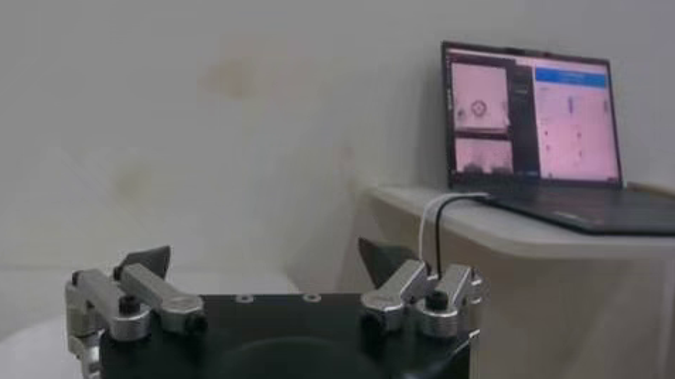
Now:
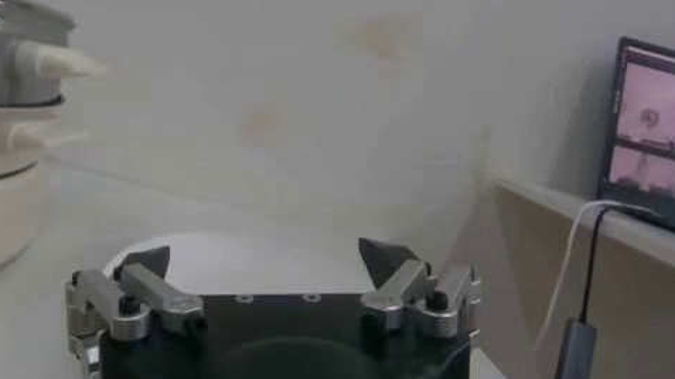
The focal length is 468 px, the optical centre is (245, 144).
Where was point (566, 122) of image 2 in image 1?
[415, 123]
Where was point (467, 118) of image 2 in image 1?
[328, 137]
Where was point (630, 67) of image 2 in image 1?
[454, 66]
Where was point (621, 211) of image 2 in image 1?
[465, 198]
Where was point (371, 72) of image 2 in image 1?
[230, 113]
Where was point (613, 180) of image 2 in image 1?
[460, 169]
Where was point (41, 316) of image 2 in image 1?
out of view
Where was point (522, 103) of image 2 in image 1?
[374, 115]
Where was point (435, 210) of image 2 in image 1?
[318, 229]
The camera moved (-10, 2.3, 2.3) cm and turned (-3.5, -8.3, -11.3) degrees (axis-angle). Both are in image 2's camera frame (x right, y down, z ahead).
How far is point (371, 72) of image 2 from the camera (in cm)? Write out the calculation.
In image 1: (230, 113)
Lens distortion: small
With the camera's turn undone = (230, 113) rotated by (3.5, 8.3, 11.3) degrees = (307, 88)
Parallax in x = 307 - 371 = -64 px
Pixels from centre = 307 - 245 = 62 px
Depth = (focal length · move right - pixels from centre · move ahead) / parallax = (468 · (-10) - 62 · 2.3) / (-64) = (-4680 - 142.6) / (-64) = -4822.6 / (-64) = 75.4 cm
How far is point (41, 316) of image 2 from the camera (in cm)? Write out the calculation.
In image 1: out of view, so can't triangulate
Depth ≈ 35.5 cm
